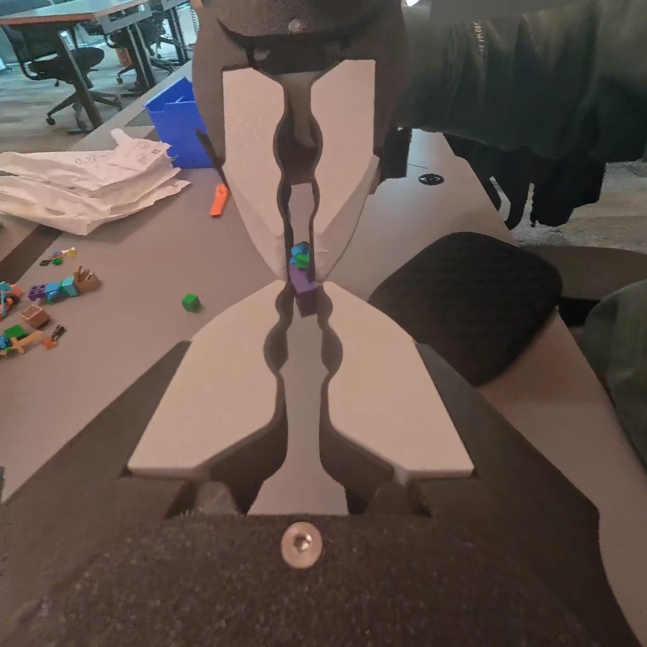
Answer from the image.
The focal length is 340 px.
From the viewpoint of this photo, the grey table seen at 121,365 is 12 in away.
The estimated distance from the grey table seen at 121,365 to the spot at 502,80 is 14 in.
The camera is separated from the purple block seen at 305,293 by 5 in.
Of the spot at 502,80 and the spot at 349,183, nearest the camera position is the spot at 349,183.
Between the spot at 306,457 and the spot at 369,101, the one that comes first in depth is the spot at 369,101.
